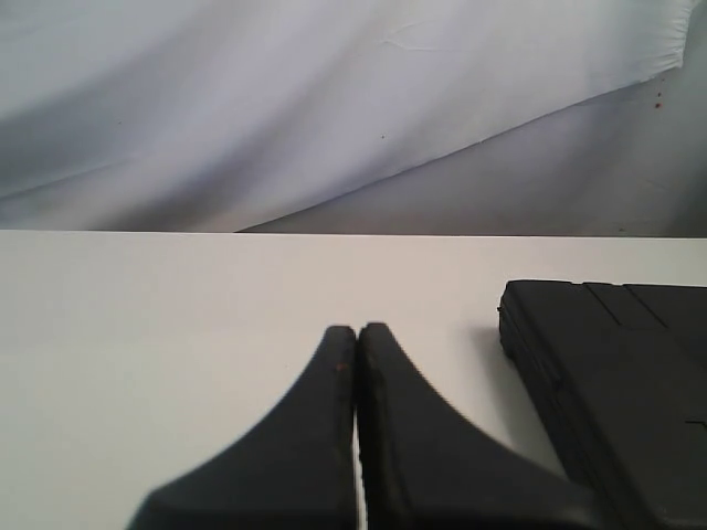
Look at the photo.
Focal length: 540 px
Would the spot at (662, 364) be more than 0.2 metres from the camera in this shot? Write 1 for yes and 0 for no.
1
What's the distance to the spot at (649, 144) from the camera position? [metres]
About 1.019 metres.
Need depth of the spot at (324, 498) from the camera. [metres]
About 0.054 metres.
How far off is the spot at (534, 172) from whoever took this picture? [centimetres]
About 101.2 centimetres.
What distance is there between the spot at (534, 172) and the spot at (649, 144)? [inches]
About 8.7 inches.
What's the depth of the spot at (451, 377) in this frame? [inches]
About 18.1 inches.
